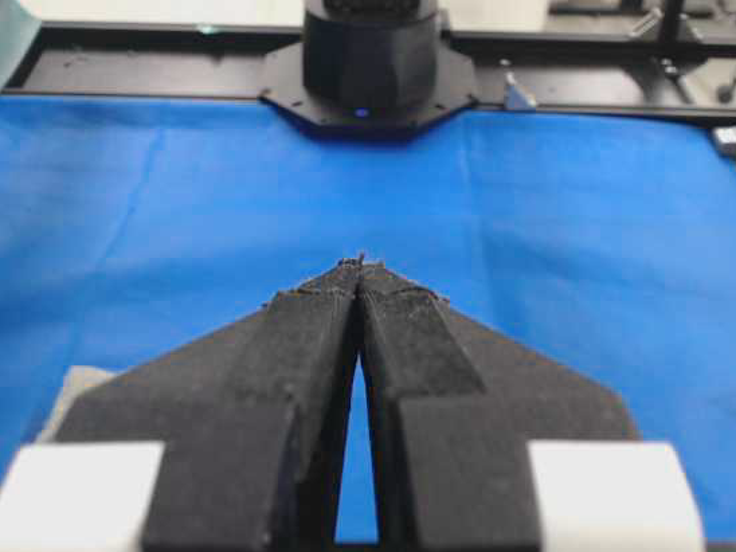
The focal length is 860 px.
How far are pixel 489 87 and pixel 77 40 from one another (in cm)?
46.0

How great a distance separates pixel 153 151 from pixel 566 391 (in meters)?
0.703

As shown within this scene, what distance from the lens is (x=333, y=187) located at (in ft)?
2.332

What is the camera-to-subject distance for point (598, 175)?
746 mm

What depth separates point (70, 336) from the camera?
0.544 meters

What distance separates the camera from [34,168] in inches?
28.42

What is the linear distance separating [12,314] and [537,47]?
0.644 metres

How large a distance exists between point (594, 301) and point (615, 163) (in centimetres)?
21.6

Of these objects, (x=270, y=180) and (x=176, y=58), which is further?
(x=176, y=58)

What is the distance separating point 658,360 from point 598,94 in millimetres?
402

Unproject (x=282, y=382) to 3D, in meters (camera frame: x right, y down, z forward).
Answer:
(-0.010, 0.012, 0.099)

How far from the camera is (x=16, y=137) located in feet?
2.522

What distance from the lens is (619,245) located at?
657mm

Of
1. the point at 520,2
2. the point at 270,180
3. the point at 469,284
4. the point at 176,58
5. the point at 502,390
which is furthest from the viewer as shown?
the point at 520,2

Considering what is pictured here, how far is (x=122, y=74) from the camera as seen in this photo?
88.1 centimetres

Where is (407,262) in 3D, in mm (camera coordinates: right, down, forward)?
(29, -10, 627)

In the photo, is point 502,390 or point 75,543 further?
point 502,390

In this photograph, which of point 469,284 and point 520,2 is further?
point 520,2

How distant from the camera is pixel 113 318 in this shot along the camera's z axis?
561mm

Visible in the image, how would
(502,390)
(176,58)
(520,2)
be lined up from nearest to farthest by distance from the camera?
1. (502,390)
2. (176,58)
3. (520,2)

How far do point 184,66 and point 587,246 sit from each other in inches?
19.04

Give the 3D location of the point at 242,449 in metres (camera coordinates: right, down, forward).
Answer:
(-0.013, 0.018, 0.088)

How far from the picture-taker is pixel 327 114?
0.778m
